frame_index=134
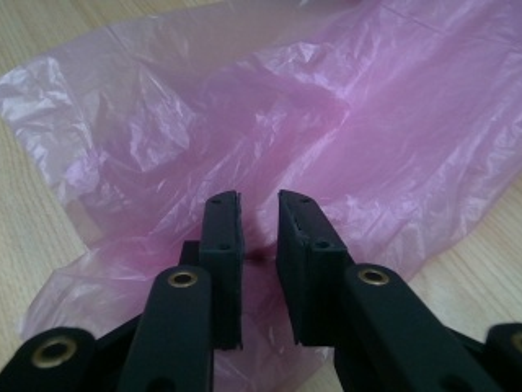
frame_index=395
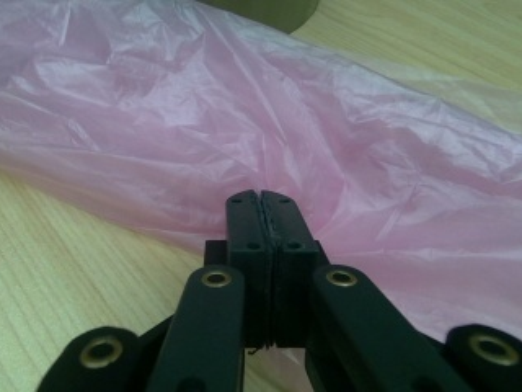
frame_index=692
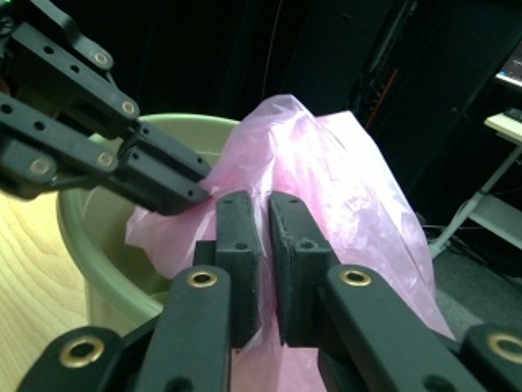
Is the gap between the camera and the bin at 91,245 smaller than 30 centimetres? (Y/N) Y
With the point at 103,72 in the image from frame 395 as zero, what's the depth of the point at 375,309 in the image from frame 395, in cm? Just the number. -7.8
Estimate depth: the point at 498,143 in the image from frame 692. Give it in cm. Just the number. 165.6
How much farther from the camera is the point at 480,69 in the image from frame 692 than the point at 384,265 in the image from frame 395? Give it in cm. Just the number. 131.6
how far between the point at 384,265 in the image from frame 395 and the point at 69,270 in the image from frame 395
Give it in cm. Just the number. 9.1
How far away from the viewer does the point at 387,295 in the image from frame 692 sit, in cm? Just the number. 6.6
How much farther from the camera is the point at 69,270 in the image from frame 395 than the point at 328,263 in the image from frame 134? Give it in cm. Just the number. 2.9
